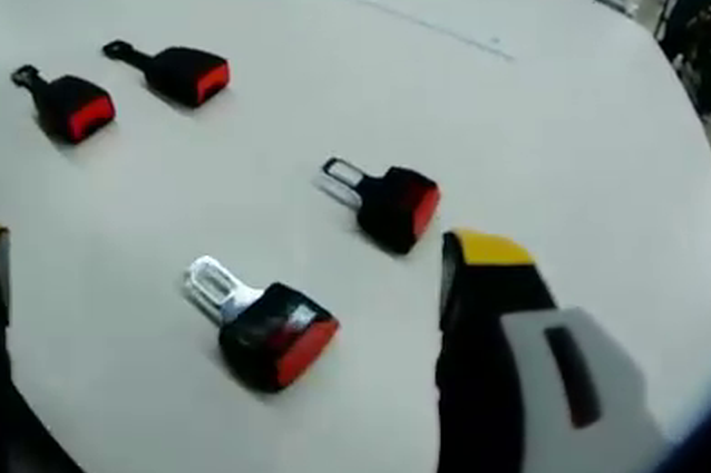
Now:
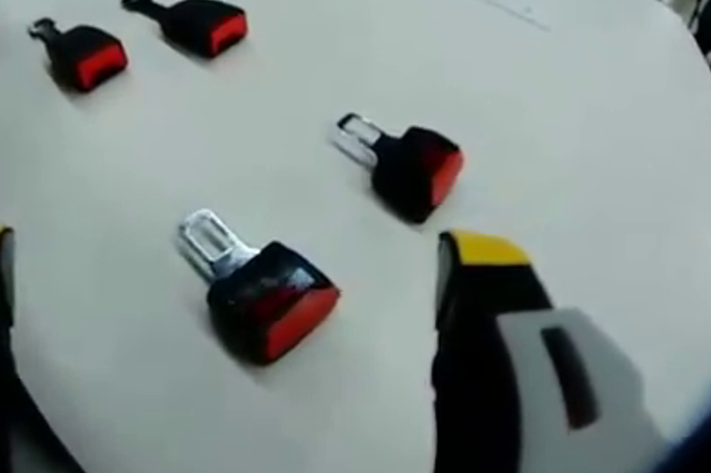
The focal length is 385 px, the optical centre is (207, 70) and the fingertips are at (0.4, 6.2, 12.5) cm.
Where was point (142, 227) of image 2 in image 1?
[147, 276]
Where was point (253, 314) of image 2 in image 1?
[263, 348]
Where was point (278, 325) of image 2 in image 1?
[286, 356]
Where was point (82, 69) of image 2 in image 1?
[72, 121]
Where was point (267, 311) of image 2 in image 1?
[275, 345]
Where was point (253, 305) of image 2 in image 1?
[262, 341]
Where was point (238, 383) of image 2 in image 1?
[250, 410]
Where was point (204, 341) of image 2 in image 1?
[217, 376]
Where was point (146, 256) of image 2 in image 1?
[153, 303]
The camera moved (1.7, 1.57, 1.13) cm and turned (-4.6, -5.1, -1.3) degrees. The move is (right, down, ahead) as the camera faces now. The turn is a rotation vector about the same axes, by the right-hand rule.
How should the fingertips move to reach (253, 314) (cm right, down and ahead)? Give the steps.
Match in image 1: (263, 348)
Lens distortion: too large to triangulate
Estimated depth ≈ 13.8 cm
Right of the camera ≈ 1.9 cm
Down from the camera ≈ 10.3 cm
From the fingertips = (right, down, depth) - fingertips = (1.9, 10.3, 13.8) - (0.4, 6.2, 12.5) = (1.5, 4.1, 1.3) cm
Between the fingers? no
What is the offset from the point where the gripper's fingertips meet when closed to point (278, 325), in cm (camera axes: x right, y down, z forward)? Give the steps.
Match in image 1: (286, 356)
Lens distortion: too large to triangulate
Estimated depth ≈ 13.3 cm
Right of the camera ≈ 3.0 cm
Down from the camera ≈ 10.7 cm
From the fingertips = (right, down, depth) - fingertips = (3.0, 10.7, 13.3) - (0.4, 6.2, 12.5) = (2.6, 4.5, 0.8) cm
Between the fingers? no
